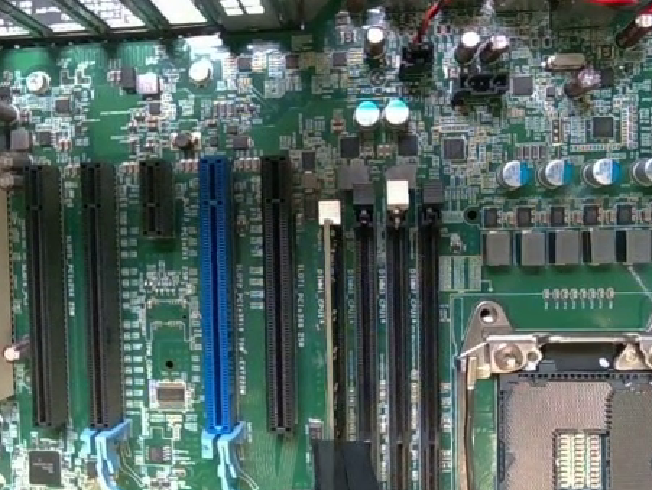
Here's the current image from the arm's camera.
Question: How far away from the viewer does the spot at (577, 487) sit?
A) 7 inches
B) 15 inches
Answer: A

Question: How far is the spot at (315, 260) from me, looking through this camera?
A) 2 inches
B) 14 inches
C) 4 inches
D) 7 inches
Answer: D

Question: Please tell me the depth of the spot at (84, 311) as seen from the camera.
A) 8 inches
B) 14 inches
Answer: A

